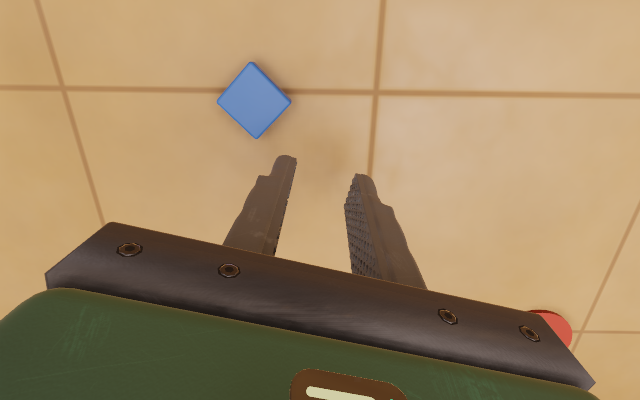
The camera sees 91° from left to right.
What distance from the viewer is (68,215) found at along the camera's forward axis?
23.7 cm

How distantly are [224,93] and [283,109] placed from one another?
0.037m

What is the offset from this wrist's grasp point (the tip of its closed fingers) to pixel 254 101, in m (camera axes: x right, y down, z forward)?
(-0.041, -0.051, 0.008)

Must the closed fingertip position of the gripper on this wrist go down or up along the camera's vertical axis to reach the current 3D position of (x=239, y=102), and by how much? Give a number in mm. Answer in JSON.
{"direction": "up", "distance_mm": 50}

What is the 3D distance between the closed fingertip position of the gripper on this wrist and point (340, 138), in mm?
44

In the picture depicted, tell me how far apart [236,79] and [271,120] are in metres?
0.031

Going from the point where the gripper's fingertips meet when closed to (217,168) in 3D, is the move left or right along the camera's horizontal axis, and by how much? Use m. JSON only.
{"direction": "left", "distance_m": 0.073}

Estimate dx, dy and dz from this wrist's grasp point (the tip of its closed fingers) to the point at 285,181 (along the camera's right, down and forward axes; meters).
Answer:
(-0.017, 0.001, -0.041)

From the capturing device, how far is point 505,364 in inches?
2.50

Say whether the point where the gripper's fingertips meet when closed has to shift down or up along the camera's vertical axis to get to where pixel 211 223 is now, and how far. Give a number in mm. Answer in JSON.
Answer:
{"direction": "down", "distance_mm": 27}

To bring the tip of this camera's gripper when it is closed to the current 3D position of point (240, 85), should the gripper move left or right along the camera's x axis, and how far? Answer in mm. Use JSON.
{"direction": "left", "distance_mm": 49}

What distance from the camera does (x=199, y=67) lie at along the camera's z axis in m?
0.195

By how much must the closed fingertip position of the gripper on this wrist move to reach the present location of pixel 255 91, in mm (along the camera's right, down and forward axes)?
(-40, -56, 6)

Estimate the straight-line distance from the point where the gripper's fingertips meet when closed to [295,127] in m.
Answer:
0.049

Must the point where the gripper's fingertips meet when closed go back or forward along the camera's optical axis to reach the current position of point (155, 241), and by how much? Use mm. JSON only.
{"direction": "back", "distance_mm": 116}

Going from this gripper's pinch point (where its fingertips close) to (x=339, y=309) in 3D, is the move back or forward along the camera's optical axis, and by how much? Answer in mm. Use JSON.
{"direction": "back", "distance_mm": 120}

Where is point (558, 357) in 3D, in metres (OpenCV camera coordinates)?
(0.053, 0.035, 0.069)

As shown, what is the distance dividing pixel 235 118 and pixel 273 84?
3.2 centimetres

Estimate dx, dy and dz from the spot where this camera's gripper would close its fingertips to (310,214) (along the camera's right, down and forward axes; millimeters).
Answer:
(-8, 20, 50)

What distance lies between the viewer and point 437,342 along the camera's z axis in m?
0.064
